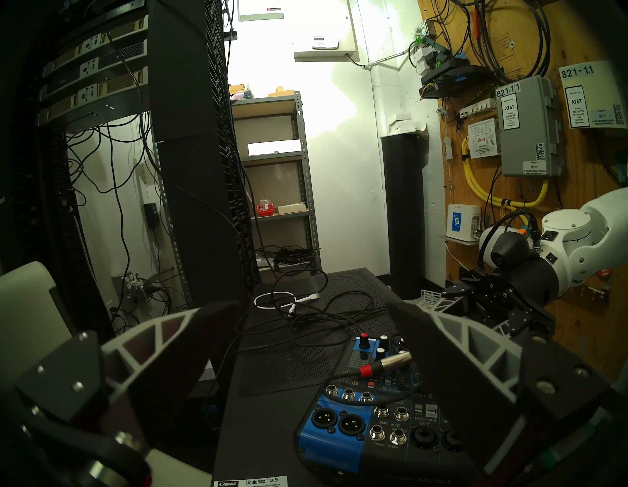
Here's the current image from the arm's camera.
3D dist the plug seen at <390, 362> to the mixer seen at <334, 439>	10.4 cm
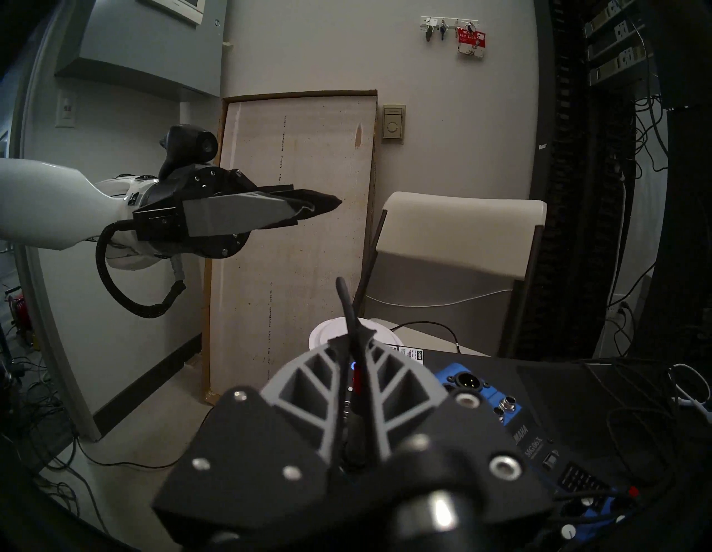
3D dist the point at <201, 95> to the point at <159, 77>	24.3 cm
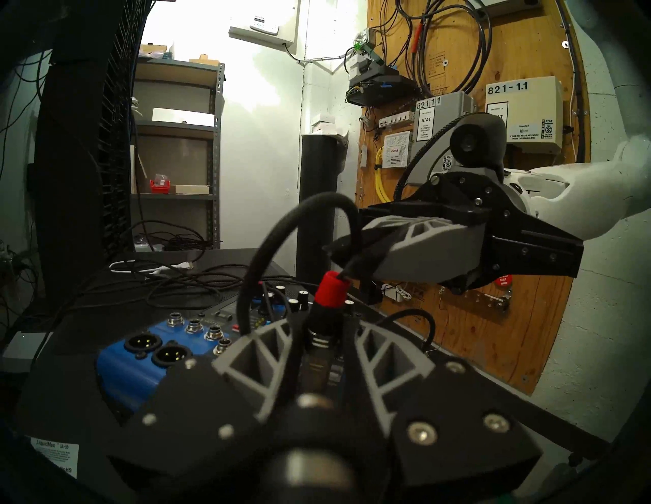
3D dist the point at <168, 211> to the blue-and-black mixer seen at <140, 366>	168.1 cm
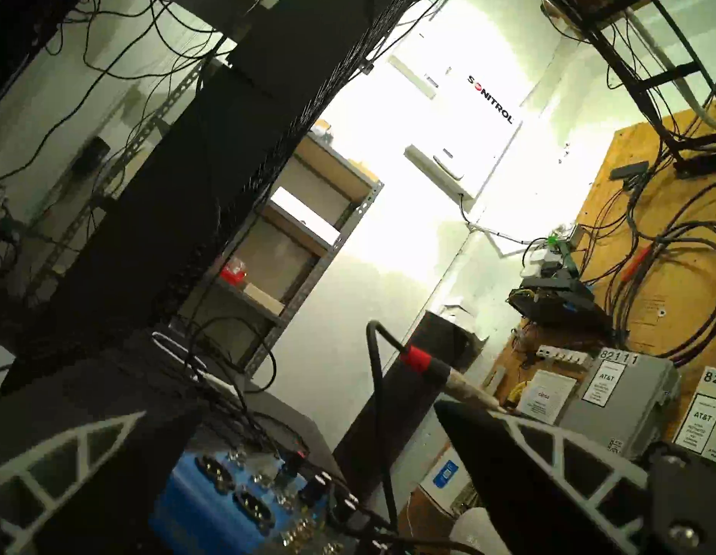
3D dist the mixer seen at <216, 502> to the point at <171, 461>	6.2 cm
